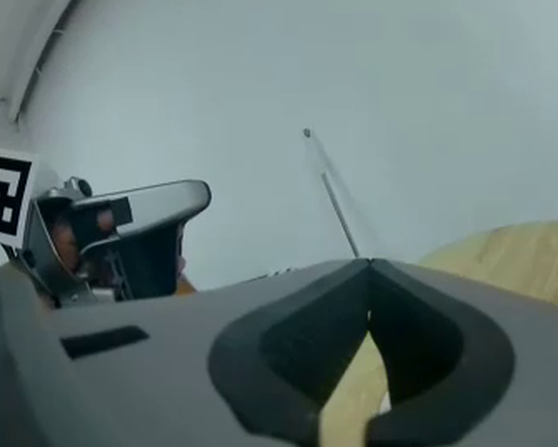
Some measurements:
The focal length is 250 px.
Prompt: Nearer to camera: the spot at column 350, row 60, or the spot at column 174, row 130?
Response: the spot at column 350, row 60

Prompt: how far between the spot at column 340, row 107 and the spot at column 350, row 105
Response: 37 mm

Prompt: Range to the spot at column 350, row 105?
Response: 763 mm

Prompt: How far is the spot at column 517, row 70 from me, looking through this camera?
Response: 442 mm

